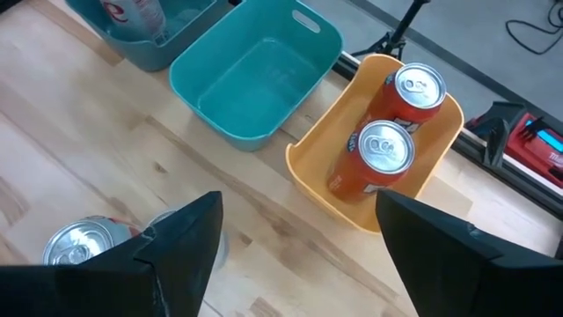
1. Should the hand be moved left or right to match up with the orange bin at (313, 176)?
Right.
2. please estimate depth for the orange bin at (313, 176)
38.4 centimeters from the camera.
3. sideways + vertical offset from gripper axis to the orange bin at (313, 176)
Move 3.4 centimeters to the right and 10.3 centimeters down.
